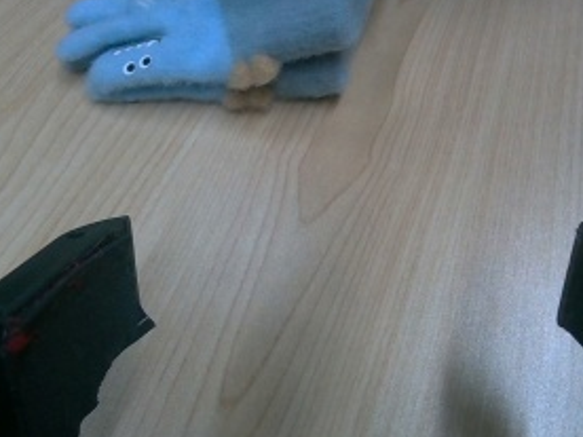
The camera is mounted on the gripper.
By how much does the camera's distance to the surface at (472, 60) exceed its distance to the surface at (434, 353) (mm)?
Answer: About 65 millimeters
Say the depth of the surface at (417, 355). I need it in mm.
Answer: About 119 millimeters
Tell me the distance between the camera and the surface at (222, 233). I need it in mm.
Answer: About 147 millimeters
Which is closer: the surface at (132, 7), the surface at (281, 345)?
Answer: The surface at (281, 345)
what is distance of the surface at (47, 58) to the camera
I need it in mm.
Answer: About 209 millimeters
